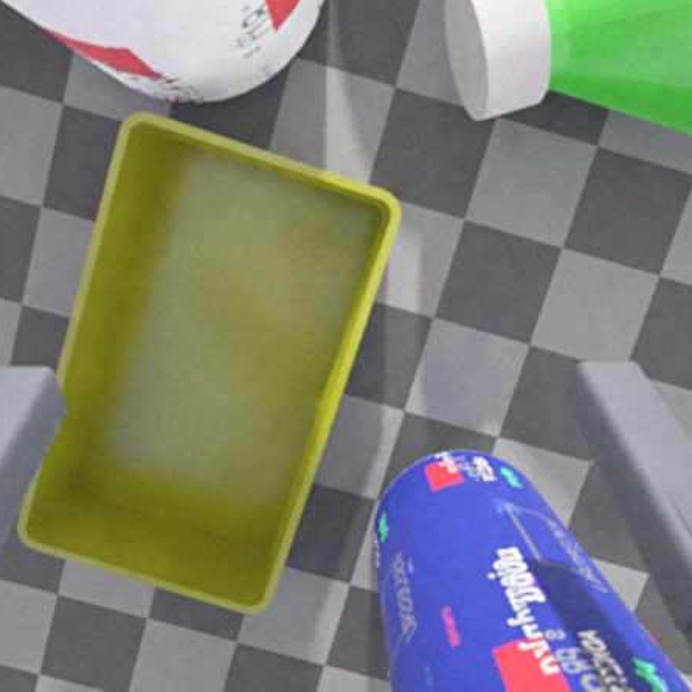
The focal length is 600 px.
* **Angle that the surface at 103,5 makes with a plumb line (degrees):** 0°
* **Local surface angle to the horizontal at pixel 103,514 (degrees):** 90°
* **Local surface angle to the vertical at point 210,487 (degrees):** 90°
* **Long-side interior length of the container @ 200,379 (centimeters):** 11.0 cm
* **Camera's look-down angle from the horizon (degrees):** 79°
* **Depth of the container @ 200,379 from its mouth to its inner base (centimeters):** 2.9 cm
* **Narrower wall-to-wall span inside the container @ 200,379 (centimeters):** 6.4 cm
